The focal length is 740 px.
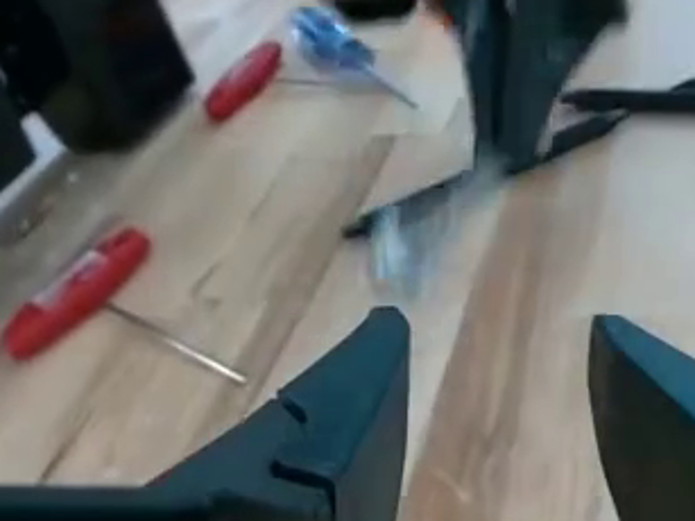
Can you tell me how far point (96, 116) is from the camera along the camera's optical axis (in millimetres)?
458

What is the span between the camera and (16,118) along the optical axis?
35.1 cm

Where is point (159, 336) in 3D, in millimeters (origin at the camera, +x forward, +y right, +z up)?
(327, -79, -32)

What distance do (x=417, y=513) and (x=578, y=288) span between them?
4.04 inches

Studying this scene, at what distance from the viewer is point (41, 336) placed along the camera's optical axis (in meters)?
0.34

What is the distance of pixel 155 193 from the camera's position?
1.363ft

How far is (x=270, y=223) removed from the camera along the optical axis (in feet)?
1.19

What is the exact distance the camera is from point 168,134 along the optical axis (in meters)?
0.46

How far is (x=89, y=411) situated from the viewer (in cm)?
30.7

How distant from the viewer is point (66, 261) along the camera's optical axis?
0.39 meters

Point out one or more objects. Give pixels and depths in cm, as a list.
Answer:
- wrench (406, 238): 32.3 cm

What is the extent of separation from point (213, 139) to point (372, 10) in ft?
0.53

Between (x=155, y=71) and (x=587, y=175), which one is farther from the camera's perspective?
(x=155, y=71)

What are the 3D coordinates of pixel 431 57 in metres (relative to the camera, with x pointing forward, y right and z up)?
(0.435, 0.051, 0.122)

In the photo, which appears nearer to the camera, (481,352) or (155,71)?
(481,352)

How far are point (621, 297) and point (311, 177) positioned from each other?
177 millimetres

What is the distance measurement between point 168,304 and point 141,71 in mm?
188

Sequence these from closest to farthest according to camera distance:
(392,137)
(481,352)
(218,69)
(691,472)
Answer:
(691,472)
(481,352)
(392,137)
(218,69)
